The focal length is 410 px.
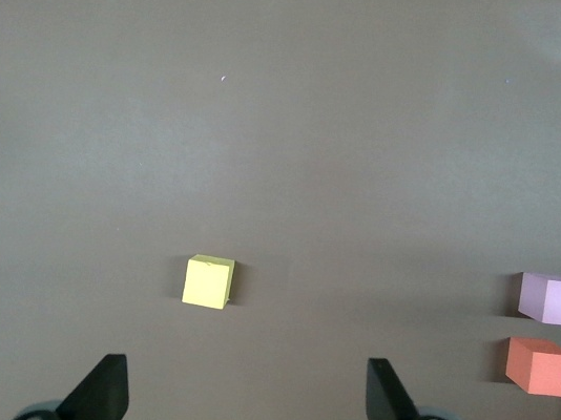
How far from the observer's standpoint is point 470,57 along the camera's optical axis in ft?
2.021

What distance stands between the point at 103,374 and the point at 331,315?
1.742 feet

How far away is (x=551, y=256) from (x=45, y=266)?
2.581 ft

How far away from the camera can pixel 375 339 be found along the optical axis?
631 millimetres

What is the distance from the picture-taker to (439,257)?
62.6 cm

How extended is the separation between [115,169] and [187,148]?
117 mm

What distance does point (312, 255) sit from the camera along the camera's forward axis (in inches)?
24.68

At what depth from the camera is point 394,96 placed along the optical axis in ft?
2.029

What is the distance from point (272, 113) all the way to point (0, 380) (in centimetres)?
61.1

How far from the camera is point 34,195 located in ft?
2.056

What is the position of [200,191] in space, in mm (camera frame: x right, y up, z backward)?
(-123, 28, -625)

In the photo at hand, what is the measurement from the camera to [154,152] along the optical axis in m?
0.623

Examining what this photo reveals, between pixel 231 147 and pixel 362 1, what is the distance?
0.953ft

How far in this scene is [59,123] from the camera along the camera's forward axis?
0.623m

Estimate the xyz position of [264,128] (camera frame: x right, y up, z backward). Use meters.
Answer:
(-0.025, 0.123, -0.621)

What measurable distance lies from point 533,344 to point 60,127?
787mm

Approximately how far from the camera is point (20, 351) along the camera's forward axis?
2.083ft

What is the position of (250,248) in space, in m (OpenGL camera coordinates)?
(-0.046, -0.059, -0.627)
